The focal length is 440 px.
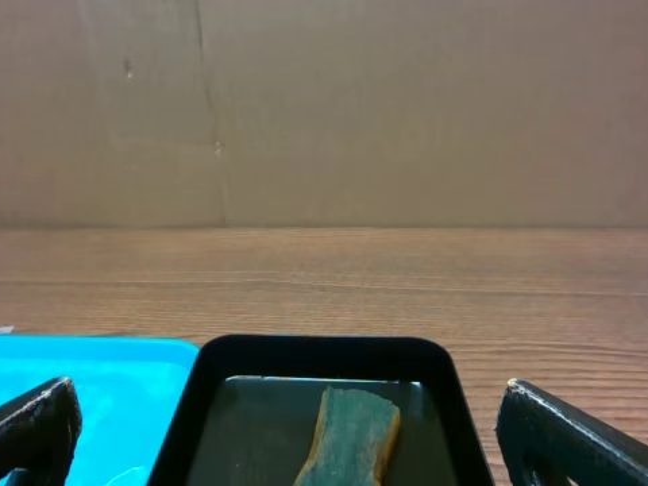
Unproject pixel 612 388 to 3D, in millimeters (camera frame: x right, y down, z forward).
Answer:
(222, 112, 357)

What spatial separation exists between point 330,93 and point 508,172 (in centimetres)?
26.0

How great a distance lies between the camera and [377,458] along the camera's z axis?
268 mm

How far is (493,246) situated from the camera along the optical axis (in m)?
0.58

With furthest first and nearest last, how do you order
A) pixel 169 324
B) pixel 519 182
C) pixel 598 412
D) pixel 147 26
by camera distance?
1. pixel 519 182
2. pixel 147 26
3. pixel 169 324
4. pixel 598 412

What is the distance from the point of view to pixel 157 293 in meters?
0.49

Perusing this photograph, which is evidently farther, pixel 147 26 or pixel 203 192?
pixel 203 192

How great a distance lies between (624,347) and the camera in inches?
15.79

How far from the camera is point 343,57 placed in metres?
0.54

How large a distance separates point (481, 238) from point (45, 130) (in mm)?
628

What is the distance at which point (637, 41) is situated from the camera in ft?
1.74

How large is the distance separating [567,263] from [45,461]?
571 millimetres

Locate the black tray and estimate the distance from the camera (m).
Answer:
(324,357), 0.348 m

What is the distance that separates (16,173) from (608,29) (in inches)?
31.89

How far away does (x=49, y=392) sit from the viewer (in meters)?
0.08

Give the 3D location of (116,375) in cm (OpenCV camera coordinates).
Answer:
(-17.8, 11.5, 36.2)

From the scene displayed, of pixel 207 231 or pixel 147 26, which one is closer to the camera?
pixel 147 26

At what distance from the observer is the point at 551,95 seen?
56.0 cm
